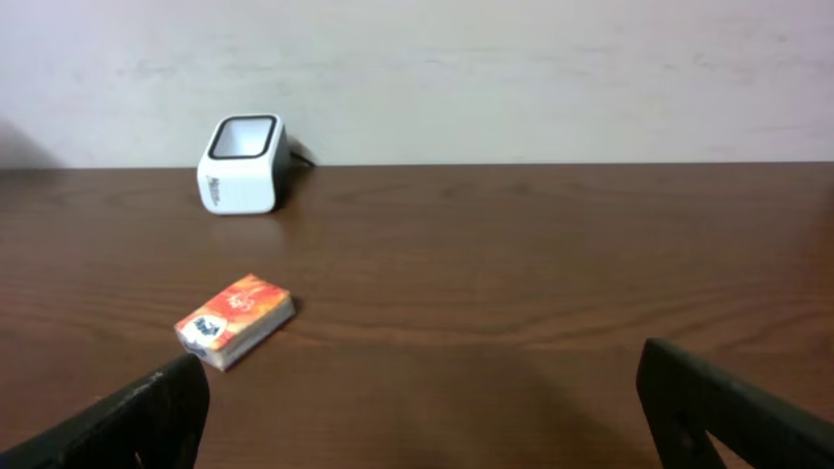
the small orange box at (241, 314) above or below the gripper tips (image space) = above
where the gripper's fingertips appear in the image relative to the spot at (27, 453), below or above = above
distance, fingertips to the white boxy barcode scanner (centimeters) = 44.2
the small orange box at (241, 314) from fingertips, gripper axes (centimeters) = 12.8 left, 11.3 down, 18.6 forward
